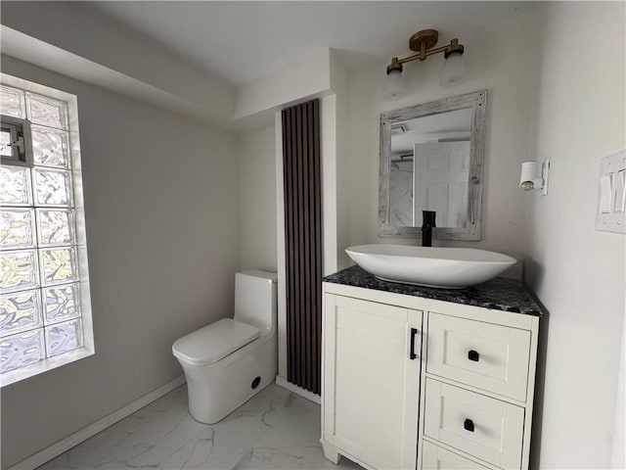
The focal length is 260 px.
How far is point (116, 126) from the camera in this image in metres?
1.53

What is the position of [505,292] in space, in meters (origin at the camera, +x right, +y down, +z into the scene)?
(0.77, 0.23, 1.03)

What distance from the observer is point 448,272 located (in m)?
0.97

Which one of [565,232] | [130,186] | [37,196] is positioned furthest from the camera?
[130,186]

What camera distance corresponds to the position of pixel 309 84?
151 cm

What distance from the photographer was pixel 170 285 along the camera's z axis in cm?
184

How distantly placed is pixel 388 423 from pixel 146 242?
67.8 inches

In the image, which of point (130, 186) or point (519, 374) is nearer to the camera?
point (519, 374)

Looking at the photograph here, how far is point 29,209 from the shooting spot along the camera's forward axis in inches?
51.6

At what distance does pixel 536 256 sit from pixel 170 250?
207 cm

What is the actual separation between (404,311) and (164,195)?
66.2 inches

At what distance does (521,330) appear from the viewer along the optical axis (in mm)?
846

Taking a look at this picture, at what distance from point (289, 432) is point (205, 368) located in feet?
2.00

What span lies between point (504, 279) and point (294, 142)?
1393 mm

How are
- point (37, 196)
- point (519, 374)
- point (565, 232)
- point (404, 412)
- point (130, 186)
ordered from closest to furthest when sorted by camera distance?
point (565, 232) < point (519, 374) < point (404, 412) < point (37, 196) < point (130, 186)

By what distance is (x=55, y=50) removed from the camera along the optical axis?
3.65 ft

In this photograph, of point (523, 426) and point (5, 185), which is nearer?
point (523, 426)

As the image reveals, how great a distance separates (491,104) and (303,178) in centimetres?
107

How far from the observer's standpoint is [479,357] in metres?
0.92

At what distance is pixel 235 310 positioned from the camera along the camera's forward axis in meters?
2.13

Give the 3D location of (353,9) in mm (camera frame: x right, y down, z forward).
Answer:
(185, -1028, 1175)

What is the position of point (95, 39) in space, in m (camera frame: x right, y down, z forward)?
(-1.02, -0.91, 1.20)
